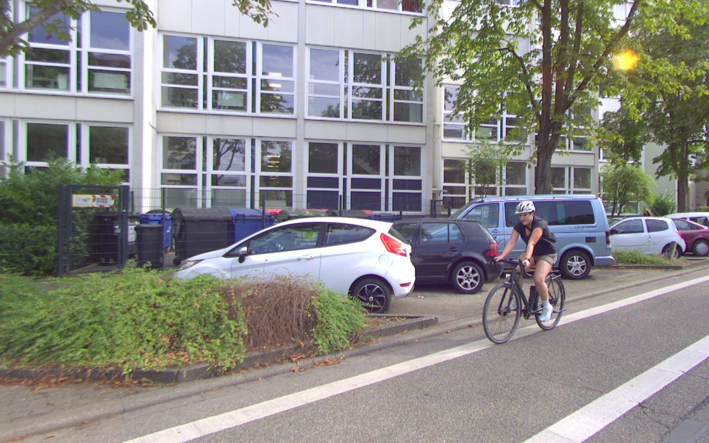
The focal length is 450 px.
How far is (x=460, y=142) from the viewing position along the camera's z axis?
76.6ft

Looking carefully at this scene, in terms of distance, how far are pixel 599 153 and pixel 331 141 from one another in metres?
18.0

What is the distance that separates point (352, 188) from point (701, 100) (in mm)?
18184

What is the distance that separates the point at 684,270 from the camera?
37.2 feet

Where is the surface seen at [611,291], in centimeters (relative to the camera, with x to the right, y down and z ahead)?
(508, 132, 867)

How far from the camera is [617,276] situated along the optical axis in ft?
33.4

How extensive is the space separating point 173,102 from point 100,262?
10389 millimetres

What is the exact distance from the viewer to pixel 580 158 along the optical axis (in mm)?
26500

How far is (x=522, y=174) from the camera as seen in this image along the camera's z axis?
25.0m

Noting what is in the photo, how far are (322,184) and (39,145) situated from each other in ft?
40.2

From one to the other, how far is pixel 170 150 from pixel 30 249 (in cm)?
1076

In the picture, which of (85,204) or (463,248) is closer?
(463,248)

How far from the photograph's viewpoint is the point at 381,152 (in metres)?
18.8

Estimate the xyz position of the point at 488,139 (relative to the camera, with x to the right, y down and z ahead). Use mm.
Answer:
(7216, -4220, 23700)

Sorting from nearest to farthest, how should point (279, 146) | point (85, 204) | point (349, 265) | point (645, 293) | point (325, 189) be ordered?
point (349, 265)
point (645, 293)
point (85, 204)
point (325, 189)
point (279, 146)

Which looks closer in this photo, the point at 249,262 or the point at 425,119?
the point at 249,262

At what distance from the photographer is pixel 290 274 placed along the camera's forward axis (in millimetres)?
6722

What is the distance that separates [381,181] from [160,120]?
881 cm

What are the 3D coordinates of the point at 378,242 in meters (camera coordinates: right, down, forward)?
(0.36, 0.30, 6.69)

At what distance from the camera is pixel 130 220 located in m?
12.2

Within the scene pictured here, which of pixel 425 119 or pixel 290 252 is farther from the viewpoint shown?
pixel 425 119

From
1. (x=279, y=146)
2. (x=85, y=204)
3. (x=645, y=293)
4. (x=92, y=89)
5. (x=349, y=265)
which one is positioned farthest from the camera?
(x=279, y=146)

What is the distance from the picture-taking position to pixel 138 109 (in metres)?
15.4
